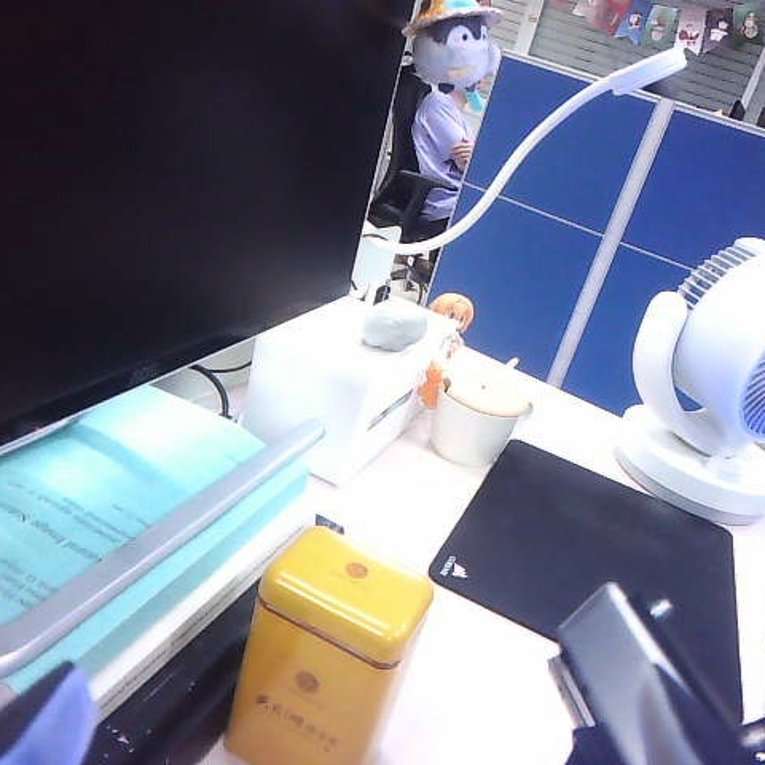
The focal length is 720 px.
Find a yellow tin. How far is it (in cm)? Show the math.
Location: (340, 614)
Opposite edges: (250, 632), (394, 687)
Size in the image = √((394 - 250)² + (687 - 632)²) = 154 px
Actual size ≈ 8.3 cm
Depth = focal length · actual size / size in the image = 720 · 8.3 / 154 = 38.8 cm
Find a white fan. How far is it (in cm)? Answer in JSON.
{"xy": [761, 338], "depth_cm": 74.6}
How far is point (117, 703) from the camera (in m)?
0.377
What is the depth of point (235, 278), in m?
0.464
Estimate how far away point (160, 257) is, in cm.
38.6
